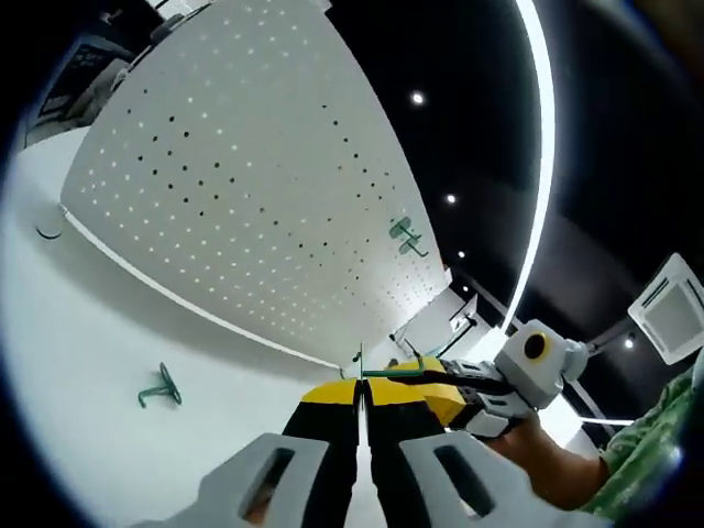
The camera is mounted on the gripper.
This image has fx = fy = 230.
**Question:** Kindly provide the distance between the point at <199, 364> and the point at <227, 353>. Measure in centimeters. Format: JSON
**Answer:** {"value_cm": 6.1}

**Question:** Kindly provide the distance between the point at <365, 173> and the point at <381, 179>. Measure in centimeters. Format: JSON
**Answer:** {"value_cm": 2.8}

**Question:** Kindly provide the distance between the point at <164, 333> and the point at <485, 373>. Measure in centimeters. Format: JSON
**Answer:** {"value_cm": 34.4}

